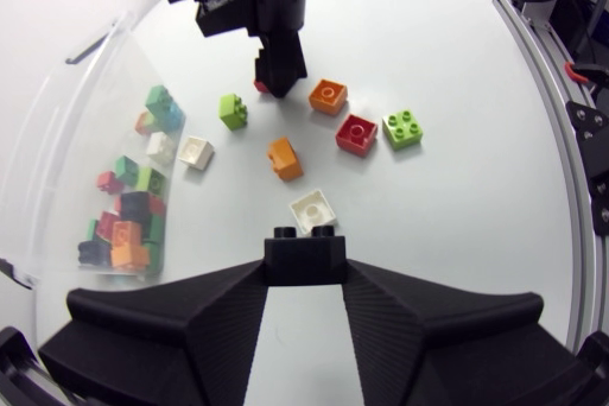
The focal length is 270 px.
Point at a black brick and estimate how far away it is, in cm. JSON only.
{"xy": [306, 247], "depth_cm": 10.3}
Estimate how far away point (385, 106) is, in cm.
28.1
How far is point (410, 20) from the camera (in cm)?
32.2
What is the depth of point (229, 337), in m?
0.061
